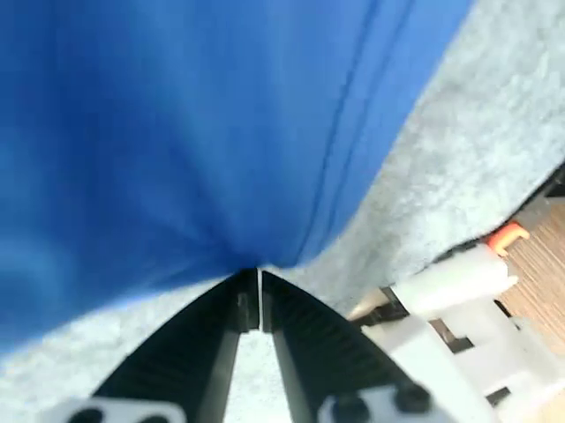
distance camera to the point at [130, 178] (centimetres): 8.8
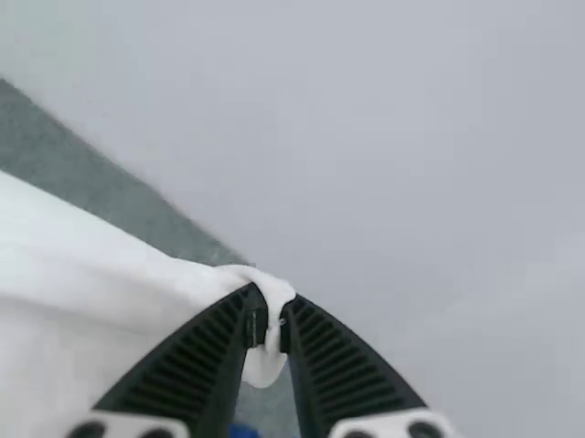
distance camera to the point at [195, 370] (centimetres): 8.8
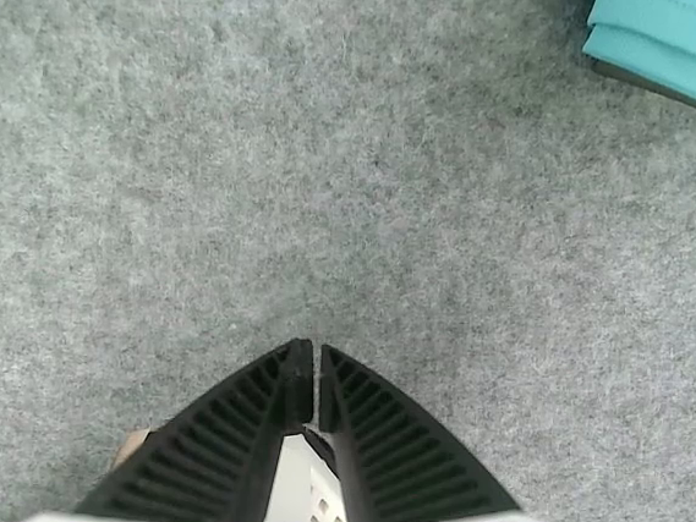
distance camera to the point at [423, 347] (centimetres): 23.2
